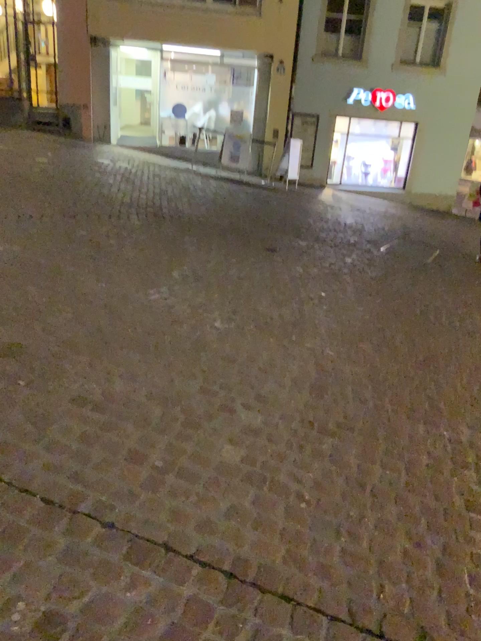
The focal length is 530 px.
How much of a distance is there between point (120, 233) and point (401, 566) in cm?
377

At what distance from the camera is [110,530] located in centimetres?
167

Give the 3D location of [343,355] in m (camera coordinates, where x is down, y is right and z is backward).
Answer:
(0.26, 0.65, -3.32)

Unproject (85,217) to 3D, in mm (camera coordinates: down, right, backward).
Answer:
(-886, -1429, -4906)

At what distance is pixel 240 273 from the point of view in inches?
181

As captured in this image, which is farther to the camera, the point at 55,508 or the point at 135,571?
the point at 55,508

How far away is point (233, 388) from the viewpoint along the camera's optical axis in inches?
106

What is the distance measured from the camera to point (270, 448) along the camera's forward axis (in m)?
2.26

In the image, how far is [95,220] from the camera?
4902 mm

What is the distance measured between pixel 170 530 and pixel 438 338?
2834mm

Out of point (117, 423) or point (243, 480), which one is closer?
point (243, 480)

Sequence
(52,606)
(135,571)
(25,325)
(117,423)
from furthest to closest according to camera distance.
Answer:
(25,325) → (117,423) → (135,571) → (52,606)

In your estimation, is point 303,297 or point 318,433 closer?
point 318,433

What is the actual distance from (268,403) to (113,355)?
874 millimetres

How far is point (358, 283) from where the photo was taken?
4938 millimetres

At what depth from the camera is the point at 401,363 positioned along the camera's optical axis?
338 cm

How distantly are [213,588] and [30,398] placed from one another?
48.5 inches

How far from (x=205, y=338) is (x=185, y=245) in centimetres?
186

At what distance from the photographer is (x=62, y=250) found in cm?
417

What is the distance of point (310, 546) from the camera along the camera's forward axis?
175 centimetres

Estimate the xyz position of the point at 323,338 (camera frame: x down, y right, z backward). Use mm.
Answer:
(164, 560, -3549)

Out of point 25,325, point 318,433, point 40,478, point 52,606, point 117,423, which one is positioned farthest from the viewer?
point 25,325

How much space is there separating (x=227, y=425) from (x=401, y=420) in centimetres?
92
